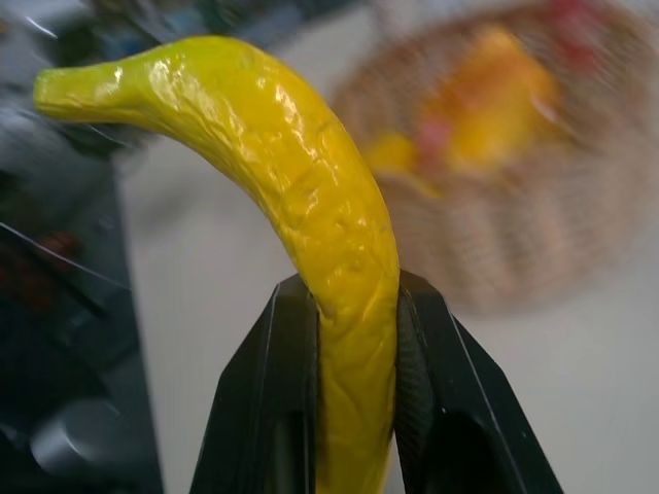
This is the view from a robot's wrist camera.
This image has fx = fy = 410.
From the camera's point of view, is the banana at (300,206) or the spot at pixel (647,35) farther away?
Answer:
The spot at pixel (647,35)
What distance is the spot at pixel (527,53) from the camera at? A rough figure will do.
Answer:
28 cm
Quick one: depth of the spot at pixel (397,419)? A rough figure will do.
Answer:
7 cm
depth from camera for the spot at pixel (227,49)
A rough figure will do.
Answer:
8 cm
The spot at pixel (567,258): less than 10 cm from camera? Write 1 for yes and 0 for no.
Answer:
0
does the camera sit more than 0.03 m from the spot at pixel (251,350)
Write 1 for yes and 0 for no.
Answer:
1
